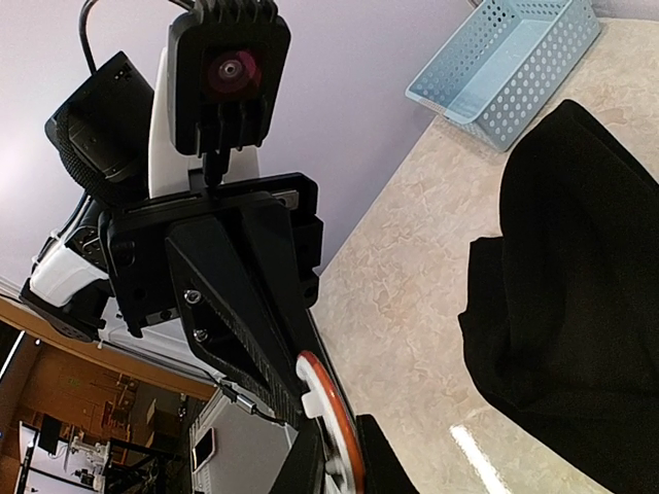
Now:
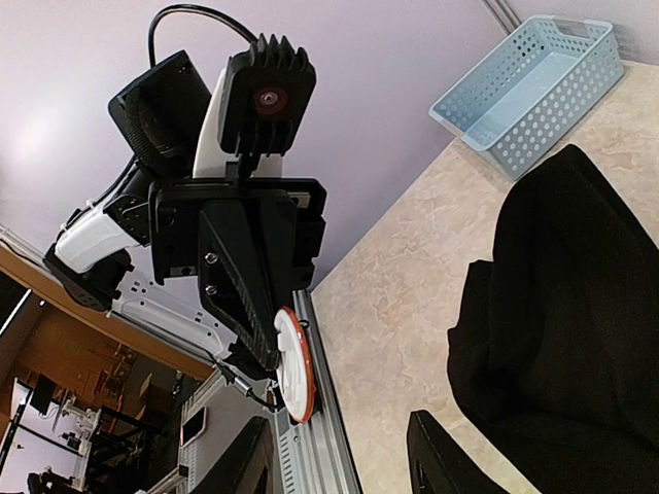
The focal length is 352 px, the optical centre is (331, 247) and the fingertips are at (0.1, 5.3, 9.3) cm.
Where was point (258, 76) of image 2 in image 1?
[212, 38]
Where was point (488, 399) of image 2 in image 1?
[515, 384]
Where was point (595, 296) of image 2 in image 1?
[617, 257]
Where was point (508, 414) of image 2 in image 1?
[538, 396]
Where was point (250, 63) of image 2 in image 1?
[199, 20]
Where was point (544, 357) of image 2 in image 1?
[569, 330]
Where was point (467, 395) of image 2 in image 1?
[493, 383]
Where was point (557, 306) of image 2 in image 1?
[576, 273]
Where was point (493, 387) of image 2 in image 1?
[519, 370]
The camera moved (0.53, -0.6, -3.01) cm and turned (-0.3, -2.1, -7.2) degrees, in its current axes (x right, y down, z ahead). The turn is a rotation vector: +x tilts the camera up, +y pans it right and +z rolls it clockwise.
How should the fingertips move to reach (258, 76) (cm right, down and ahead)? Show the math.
In image 1: (212, 38)
Lens distortion: too large to triangulate
Estimated depth ≈ 12.1 cm
Right of the camera ≈ -2.8 cm
Down from the camera ≈ -6.5 cm
From the fingertips = (right, down, depth) - fingertips = (-2.8, -6.5, 12.1) - (0.1, 5.3, 9.3) = (-2.9, -11.8, 2.8) cm
Between the fingers? no
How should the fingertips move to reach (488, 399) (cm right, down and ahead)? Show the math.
In image 1: (515, 384)
Lens distortion: too large to triangulate
Estimated depth ≈ 27.0 cm
Right of the camera ≈ 13.9 cm
Down from the camera ≈ 13.5 cm
From the fingertips = (right, down, depth) - fingertips = (13.9, 13.5, 27.0) - (0.1, 5.3, 9.3) = (13.8, 8.2, 17.7) cm
Between the fingers? no
